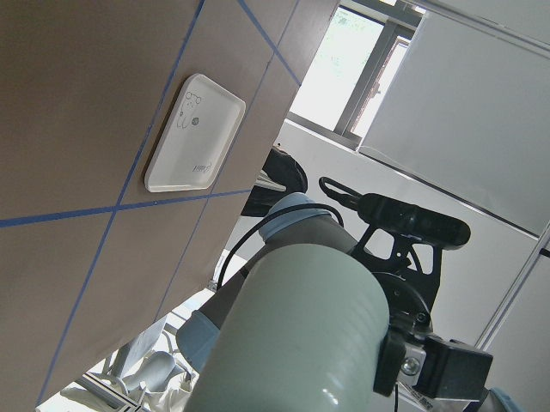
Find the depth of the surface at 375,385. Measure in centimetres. It's roughly 17.3 cm from the lens.
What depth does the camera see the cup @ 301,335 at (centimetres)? I'd say 14.4 cm.
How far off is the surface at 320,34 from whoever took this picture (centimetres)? Roughly 127.1 cm from the viewpoint.
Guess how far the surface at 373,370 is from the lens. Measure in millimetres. 161 mm or so.
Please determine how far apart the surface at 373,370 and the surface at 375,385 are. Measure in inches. Approximately 0.7 in.
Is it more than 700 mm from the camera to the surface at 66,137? No.
